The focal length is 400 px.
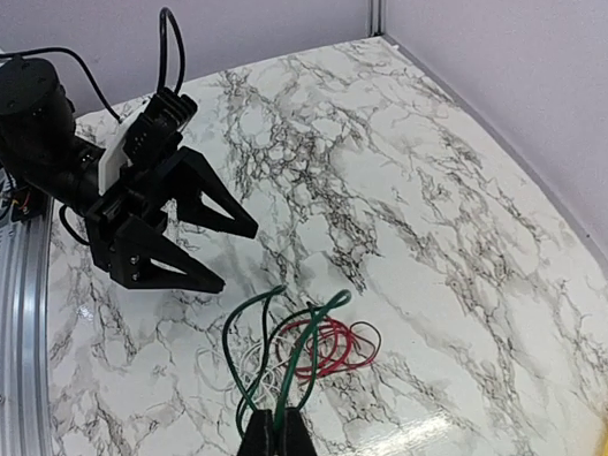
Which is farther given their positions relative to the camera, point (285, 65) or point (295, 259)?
point (285, 65)

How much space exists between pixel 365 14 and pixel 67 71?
67.8 centimetres

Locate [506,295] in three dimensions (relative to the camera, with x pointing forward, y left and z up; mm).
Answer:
(421, -237, -78)

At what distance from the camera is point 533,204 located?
1.640 feet

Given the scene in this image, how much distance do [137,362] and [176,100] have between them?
0.303 m

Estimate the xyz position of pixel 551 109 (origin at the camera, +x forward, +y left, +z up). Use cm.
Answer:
(47.7, -35.5, 16.5)

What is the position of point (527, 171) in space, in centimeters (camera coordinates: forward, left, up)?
(54.3, -34.6, 8.6)

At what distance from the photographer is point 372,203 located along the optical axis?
0.514m

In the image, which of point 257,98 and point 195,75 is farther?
point 195,75

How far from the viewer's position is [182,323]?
42.2cm

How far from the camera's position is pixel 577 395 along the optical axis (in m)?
0.339

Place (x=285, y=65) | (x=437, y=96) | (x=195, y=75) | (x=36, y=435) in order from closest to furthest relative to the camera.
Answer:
(x=36, y=435), (x=437, y=96), (x=285, y=65), (x=195, y=75)

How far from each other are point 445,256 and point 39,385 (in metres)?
0.510

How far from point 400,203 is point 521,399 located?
285 millimetres

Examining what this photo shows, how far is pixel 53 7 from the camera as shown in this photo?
565 mm

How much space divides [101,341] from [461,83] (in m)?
0.701

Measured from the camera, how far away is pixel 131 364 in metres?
0.390

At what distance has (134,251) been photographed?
24.7 cm

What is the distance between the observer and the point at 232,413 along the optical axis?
14.11 inches

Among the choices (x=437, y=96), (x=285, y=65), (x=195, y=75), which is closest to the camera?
(x=437, y=96)

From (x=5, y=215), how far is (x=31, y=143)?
450 millimetres

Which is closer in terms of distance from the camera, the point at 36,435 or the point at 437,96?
the point at 36,435

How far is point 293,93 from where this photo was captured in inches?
26.68
